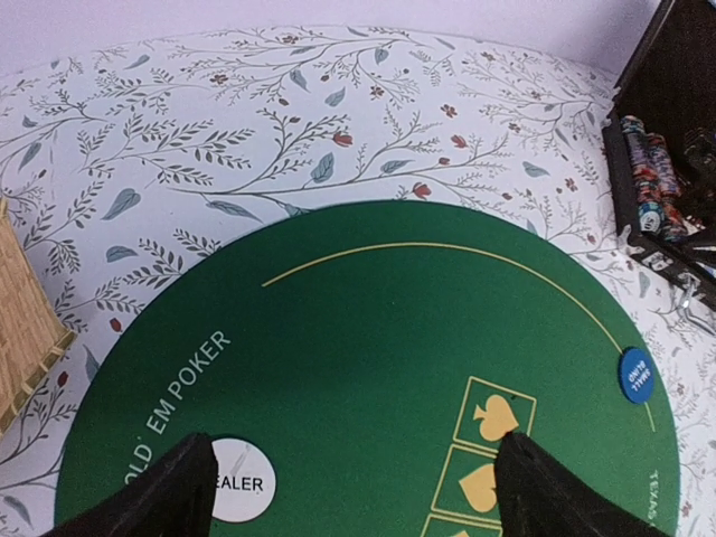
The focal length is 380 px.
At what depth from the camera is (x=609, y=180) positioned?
0.354m

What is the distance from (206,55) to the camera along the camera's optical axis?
30.6 cm

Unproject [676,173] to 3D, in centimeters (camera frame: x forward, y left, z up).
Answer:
(36.9, -42.2, 11.8)

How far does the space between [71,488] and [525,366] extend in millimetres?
300

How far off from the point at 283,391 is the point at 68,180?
0.223 metres

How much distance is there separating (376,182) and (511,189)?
12.3 centimetres

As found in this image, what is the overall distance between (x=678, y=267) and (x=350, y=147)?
0.342 meters

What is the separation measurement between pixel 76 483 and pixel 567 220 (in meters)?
0.420

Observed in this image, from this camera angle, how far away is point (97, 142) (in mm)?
246

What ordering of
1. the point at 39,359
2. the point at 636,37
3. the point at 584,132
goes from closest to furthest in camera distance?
the point at 39,359 < the point at 584,132 < the point at 636,37

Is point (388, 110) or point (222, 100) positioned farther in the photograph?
point (388, 110)

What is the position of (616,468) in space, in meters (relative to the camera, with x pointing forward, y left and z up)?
(0.219, -0.204, -0.159)

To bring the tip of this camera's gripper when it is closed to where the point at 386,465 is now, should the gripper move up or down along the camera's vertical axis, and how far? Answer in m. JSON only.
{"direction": "down", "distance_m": 0.064}

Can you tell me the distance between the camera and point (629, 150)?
1.118 feet

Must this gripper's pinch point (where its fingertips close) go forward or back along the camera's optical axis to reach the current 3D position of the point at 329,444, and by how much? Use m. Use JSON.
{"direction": "forward", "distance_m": 0.103}

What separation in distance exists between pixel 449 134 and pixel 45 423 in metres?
0.376

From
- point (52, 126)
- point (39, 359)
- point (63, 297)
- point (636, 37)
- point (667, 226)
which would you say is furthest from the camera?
point (636, 37)

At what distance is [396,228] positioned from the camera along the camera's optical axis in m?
0.264

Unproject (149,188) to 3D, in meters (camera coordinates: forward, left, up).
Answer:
(0.239, 0.145, 0.053)

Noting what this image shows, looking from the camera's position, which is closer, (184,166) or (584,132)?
(184,166)

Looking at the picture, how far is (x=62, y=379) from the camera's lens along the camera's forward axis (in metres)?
0.176

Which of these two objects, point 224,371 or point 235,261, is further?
point 235,261

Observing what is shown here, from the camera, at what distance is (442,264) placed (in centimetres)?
25.9

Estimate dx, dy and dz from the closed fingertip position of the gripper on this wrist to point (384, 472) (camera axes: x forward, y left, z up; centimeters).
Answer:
(10.1, -1.6, -6.7)

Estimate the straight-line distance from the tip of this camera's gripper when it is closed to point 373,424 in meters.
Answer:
0.120

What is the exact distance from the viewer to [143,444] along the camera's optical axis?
6.82 inches

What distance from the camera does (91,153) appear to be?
0.790 feet
